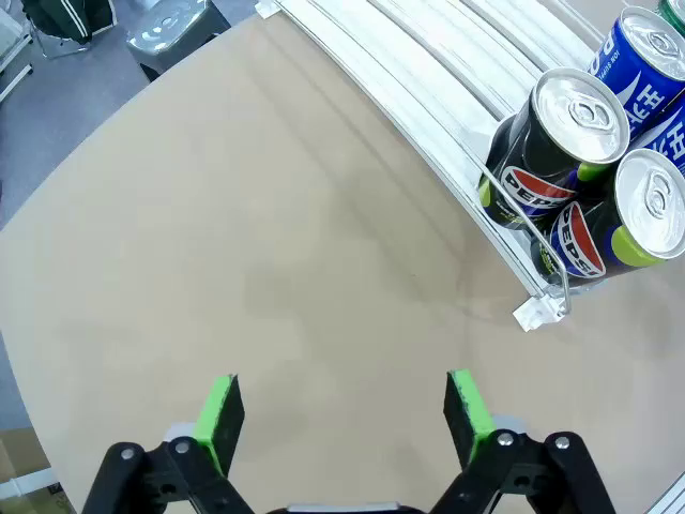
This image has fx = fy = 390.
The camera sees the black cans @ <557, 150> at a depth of 145 mm.
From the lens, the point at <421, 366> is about 251 mm away.
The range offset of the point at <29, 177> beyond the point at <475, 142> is 1149 mm.
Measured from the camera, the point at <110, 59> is 1504 mm away.
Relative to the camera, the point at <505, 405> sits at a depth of 239 mm.
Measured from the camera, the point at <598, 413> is 227 mm away.
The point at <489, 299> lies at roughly 254 mm from the camera.
